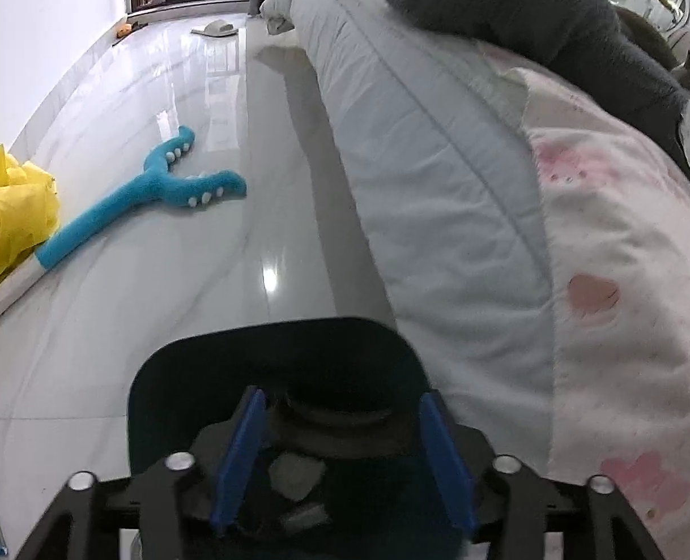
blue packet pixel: not in this picture
dark teal plastic bin in frame: yes
the glossy white floor at (205,164) depth (from camera): 71.7 centimetres
depth of point (592,160): 17.5 centimetres
